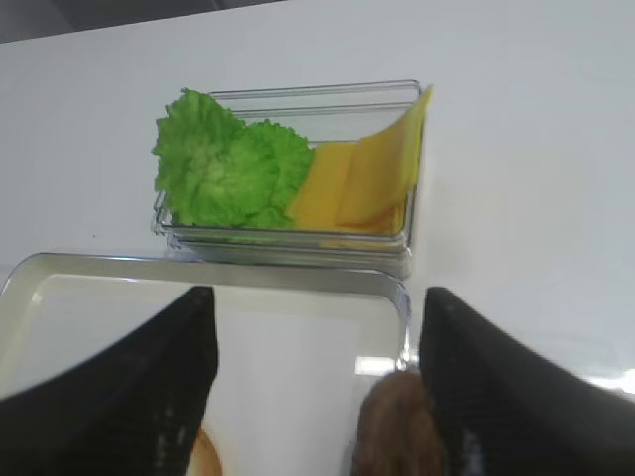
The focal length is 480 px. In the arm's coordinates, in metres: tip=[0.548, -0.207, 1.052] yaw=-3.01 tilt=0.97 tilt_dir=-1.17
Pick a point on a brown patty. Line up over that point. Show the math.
Brown patty: pixel (397, 430)
Going straight down, the gripper lands at: (427, 421)
Offset right in the picture: about -0.015 m
Offset up in the picture: about -0.005 m
Picture right, in the arm's axes = (cos(yaw), sin(yaw)) = (cos(-3.01), sin(-3.01)) = (-0.991, -0.131)
Picture up, in the arm's axes = (-sin(yaw), cos(yaw)) = (0.131, -0.991)
Move = offset right * picture right + offset up * picture up = -0.015 * (-0.991, -0.131) + (-0.005) * (0.131, -0.991) = (0.014, 0.007) m
New position = tip + move = (0.548, -0.207) + (0.014, 0.007) = (0.562, -0.200) m
Length of the move = sqrt(0.014^2 + 0.007^2) = 0.016 m
Lined up already (within 0.02 m)? 0.016 < 0.02, so yes
